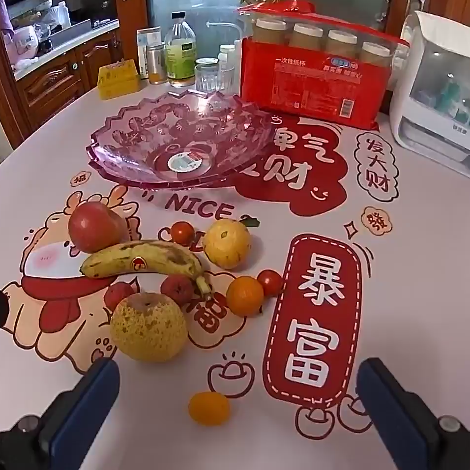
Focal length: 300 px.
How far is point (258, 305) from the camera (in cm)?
29.6
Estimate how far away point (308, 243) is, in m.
0.370
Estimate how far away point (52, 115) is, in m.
1.233
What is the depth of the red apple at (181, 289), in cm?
30.9
